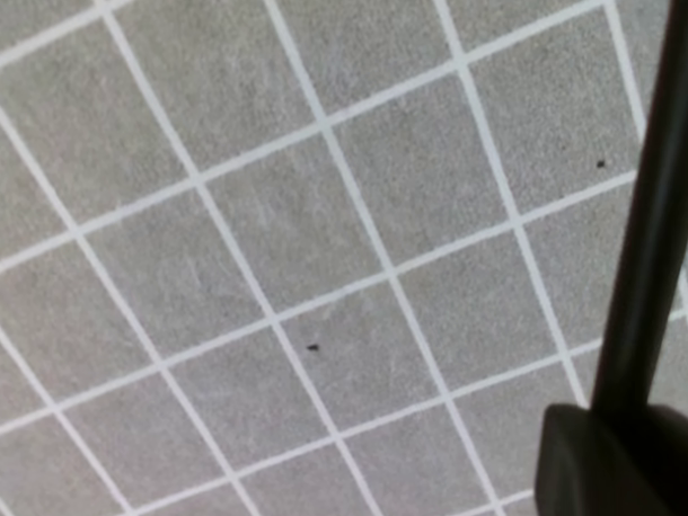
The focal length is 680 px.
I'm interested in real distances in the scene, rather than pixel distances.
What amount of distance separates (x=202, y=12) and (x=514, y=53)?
0.259 feet

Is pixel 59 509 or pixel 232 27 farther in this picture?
pixel 59 509

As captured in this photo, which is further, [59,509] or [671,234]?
[59,509]

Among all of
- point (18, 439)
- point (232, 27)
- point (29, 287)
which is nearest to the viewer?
point (232, 27)

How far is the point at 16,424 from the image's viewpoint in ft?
0.715

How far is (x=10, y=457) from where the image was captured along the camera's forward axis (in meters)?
0.223

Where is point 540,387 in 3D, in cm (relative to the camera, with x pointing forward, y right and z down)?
(22.0, 6.3, 4.1)

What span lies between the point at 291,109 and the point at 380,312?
0.066m

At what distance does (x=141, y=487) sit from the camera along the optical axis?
0.229 meters

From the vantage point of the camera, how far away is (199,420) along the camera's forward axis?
0.219 meters

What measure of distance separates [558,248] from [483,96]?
51 millimetres

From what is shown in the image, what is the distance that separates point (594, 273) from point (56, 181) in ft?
0.508

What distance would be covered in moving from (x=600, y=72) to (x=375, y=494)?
0.150m

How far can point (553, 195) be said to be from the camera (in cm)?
19.4

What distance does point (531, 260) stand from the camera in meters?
0.202

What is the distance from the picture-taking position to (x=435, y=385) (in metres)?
0.218

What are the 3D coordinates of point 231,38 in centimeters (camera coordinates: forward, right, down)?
(17.4, -2.8, -5.5)

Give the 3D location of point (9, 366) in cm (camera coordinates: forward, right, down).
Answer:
(20.9, -10.3, 3.3)

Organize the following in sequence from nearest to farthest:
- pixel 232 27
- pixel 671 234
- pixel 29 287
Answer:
pixel 671 234
pixel 232 27
pixel 29 287

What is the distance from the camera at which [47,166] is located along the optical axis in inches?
7.28

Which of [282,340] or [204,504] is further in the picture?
[204,504]

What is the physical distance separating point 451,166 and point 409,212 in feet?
0.056

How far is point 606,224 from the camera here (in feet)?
0.652
